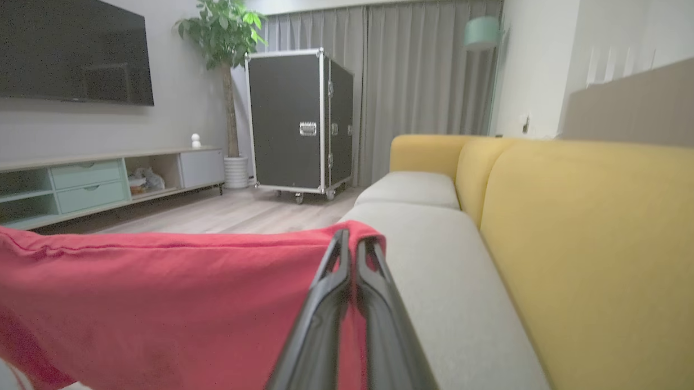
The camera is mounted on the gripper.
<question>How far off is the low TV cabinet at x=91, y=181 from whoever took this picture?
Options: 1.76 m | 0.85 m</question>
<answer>1.76 m</answer>
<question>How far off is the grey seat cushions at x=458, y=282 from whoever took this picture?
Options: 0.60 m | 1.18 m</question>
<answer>0.60 m</answer>
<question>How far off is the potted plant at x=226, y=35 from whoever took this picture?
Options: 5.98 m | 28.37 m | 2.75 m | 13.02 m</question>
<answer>2.75 m</answer>
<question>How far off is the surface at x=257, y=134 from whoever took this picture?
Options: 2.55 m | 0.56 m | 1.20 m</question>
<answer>2.55 m</answer>
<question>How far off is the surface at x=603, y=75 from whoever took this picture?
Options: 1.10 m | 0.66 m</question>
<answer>1.10 m</answer>
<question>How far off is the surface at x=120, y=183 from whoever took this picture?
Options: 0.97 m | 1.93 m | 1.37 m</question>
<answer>1.93 m</answer>
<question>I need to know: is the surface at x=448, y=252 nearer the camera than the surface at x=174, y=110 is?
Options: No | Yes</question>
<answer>Yes</answer>
